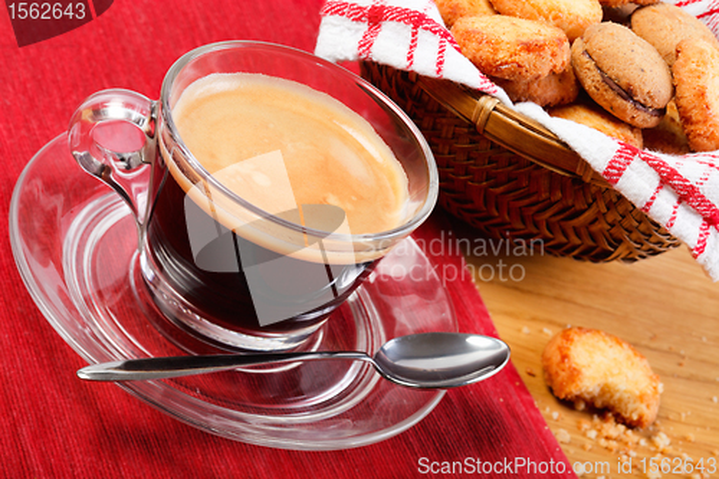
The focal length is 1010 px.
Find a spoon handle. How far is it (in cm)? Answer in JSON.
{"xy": [199, 366], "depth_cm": 28.9}
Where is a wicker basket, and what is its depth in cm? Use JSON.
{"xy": [519, 174], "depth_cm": 37.0}
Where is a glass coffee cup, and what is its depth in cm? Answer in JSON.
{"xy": [233, 229], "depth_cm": 28.7}
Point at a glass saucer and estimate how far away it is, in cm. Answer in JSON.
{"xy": [230, 402], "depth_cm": 29.8}
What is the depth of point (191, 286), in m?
0.311
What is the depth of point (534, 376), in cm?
37.3
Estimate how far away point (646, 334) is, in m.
0.408
